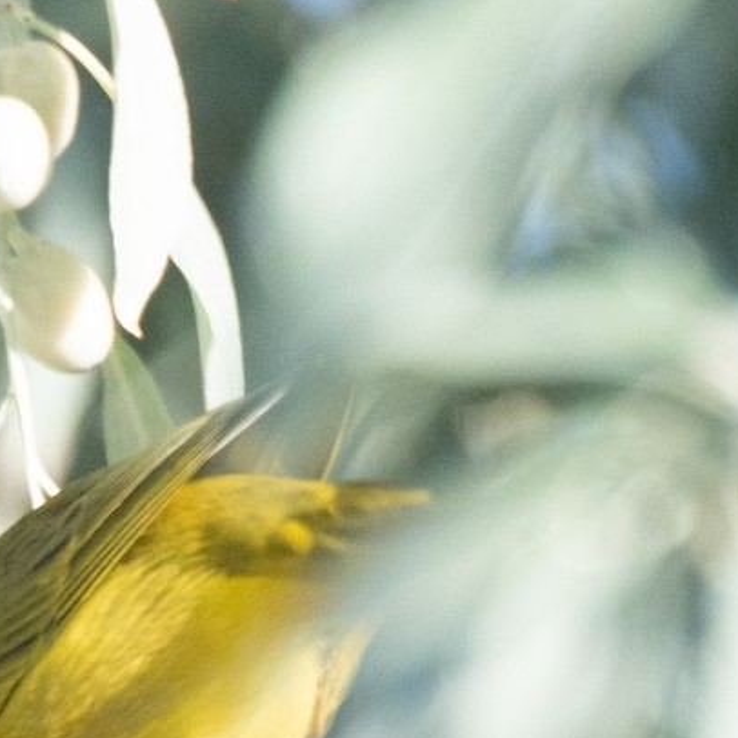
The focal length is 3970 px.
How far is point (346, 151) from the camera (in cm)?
30.1
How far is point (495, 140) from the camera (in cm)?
29.6
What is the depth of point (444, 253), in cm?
29.5
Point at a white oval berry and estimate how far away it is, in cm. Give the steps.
Location: (57, 306)
Opposite edges: (22, 240), (93, 368)
Size in pixels = sqrt((93 - 22)^2 + (368 - 240)^2) = 146 px
Physical size: about 1.5 cm
Depth = focal length * physical size / size in pixels = 3970 * 1.5 / 146 = 40.8 cm
